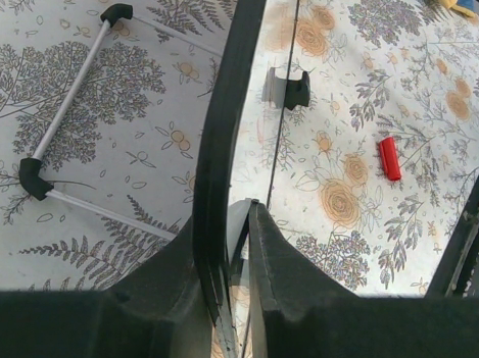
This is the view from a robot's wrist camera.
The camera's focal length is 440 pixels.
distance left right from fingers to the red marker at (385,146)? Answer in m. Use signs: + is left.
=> -0.139
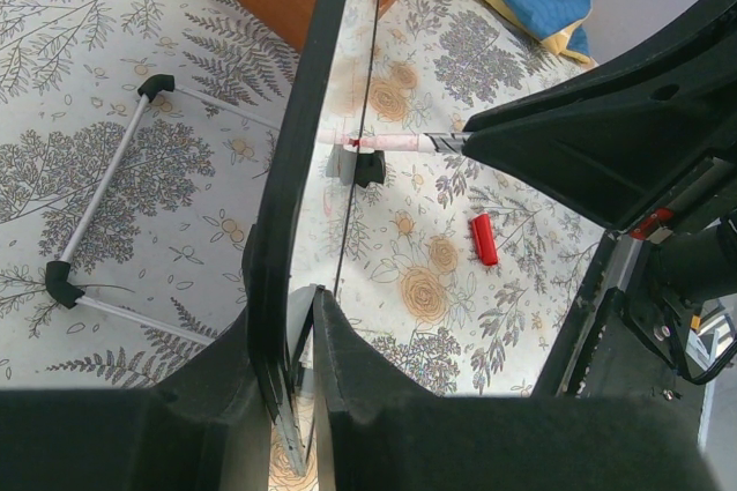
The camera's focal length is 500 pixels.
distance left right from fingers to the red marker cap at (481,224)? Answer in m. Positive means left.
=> -0.144
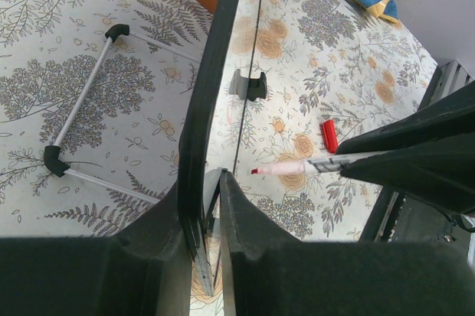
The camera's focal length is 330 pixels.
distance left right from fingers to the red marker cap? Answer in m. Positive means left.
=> -0.143
